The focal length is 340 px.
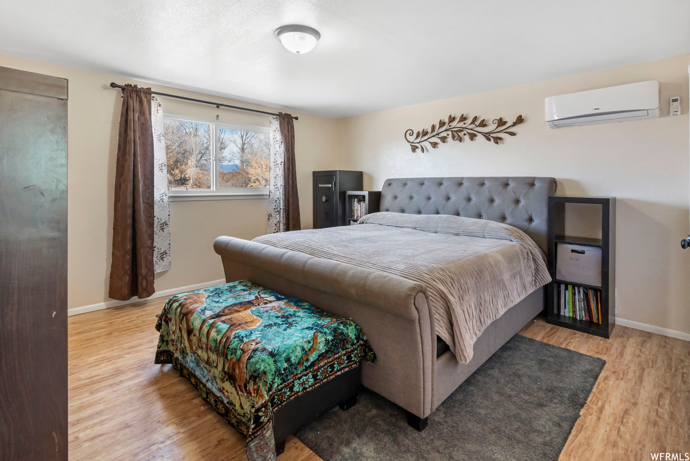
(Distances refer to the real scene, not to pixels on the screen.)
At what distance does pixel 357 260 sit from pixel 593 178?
7.48ft

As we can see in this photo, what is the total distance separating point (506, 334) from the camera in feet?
7.63

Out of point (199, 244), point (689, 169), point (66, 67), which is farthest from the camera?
point (199, 244)

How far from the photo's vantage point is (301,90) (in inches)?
141

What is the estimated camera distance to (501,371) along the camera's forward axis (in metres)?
2.14

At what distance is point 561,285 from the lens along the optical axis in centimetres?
292

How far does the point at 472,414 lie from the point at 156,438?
59.6 inches

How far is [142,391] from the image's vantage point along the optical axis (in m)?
1.94

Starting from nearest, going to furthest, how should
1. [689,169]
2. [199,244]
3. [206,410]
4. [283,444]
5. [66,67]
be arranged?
[283,444]
[206,410]
[689,169]
[66,67]
[199,244]

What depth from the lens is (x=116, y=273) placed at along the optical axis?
3162 mm

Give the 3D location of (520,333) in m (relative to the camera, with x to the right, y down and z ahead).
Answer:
(1.39, 0.81, 2.71)

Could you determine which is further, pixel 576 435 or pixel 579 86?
pixel 579 86

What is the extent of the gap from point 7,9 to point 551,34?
3.28 metres

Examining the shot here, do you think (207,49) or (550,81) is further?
(550,81)

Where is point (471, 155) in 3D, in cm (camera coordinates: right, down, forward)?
(135, -80, 366)

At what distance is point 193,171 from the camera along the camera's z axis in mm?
3773

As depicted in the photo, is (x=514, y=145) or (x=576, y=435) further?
(x=514, y=145)

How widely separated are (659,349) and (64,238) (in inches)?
132

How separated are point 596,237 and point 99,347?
400cm

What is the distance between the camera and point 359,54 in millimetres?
2592

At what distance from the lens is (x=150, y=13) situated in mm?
2010

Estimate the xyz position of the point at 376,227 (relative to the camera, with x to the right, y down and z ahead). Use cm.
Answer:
(34, -3, 367)

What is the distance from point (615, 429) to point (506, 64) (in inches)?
99.7
